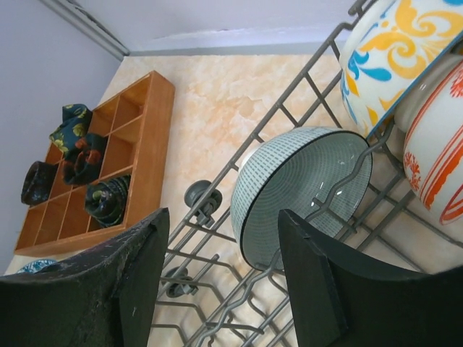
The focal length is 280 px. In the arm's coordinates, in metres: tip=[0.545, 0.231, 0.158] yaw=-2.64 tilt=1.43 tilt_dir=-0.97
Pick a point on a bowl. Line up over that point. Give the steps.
Bowl: pixel (414, 32)
Going straight down, the gripper lands at: (241, 223)
Offset right in the picture ≈ 0.109 m
Offset up in the picture ≈ 0.077 m
Picture right, in the arm's axes = (cos(yaw), sin(yaw)) = (cos(-2.64), sin(-2.64)) = (-0.877, -0.481)
Picture up, in the arm's axes = (-sin(yaw), cos(yaw)) = (0.481, -0.877)
Move = offset right × picture right + offset up × picture up = 0.109 × (-0.877, -0.481) + 0.077 × (0.481, -0.877) = (-0.059, -0.120) m
Target = tip + move = (0.545, 0.231) + (-0.059, -0.120) = (0.486, 0.111) m
Length of the move = √((-0.059)² + (-0.120)²) = 0.134 m
Already lined up (within 0.02 m)? 0.134 ≥ 0.02, so no
